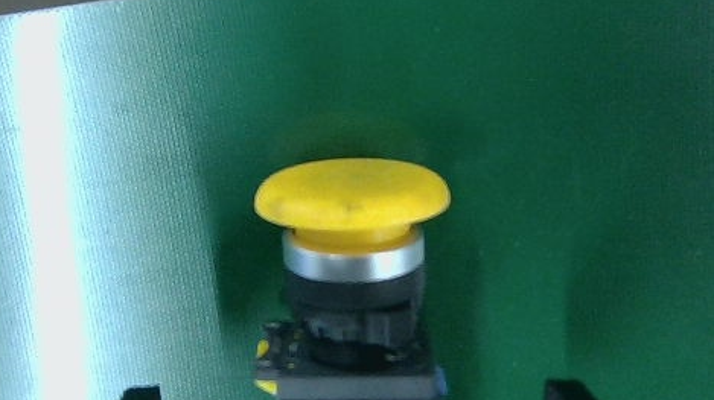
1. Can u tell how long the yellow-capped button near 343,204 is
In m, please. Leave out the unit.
0.04
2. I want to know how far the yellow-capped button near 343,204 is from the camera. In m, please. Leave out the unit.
0.15
